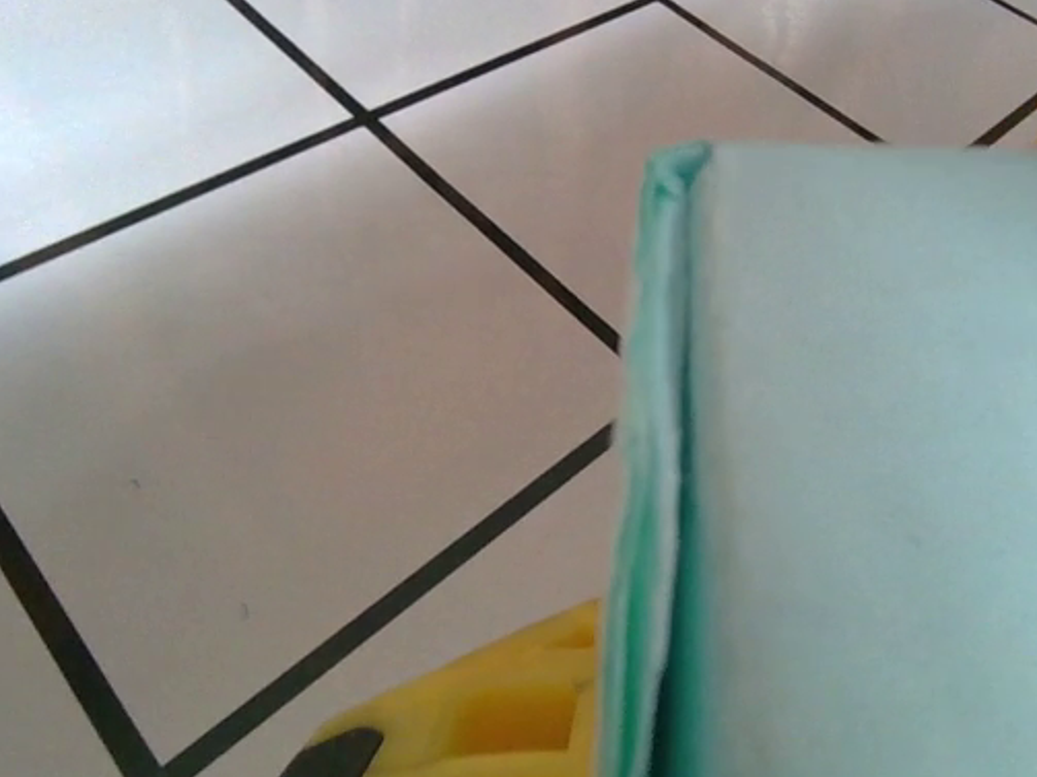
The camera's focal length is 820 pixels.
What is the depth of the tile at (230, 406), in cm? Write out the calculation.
Physical size ≈ 9.5 cm
Edge pixels: (35, 558), (466, 225)
Size in the image = √((466 − 35)² + (558 − 225)²) = 545 px
Depth = focal length × physical size / size in the image = 820 × 9.5 / 545 = 14.3 cm
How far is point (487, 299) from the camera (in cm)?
16.4
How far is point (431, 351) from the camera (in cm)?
15.5
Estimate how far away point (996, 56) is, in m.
0.249
